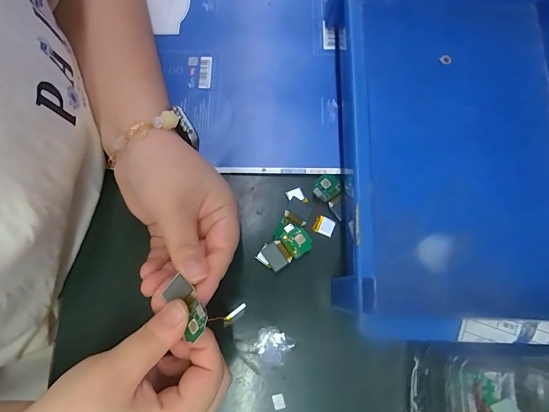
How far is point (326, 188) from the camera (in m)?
0.29
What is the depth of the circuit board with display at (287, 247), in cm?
28.6
